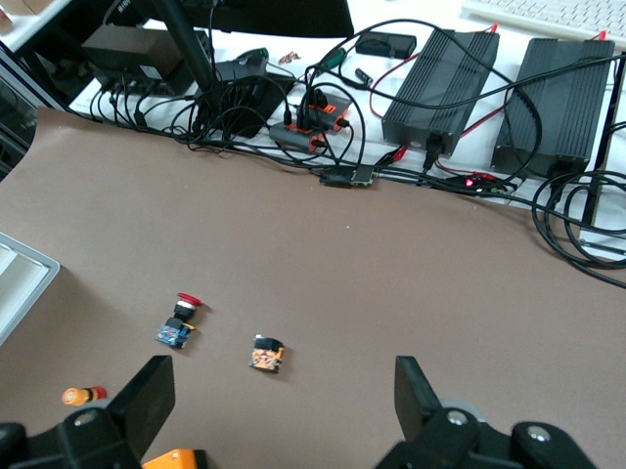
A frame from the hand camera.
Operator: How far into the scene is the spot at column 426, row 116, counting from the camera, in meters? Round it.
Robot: Looks like 0.59 m.
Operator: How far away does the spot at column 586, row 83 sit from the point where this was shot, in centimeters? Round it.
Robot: Approximately 55 cm.
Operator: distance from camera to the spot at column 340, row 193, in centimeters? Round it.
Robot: Maybe 63 cm.
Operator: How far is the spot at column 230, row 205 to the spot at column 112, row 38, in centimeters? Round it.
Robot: They're about 52 cm apart.
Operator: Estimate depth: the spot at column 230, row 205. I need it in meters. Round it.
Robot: The depth is 0.68 m.
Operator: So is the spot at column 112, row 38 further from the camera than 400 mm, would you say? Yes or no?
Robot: Yes
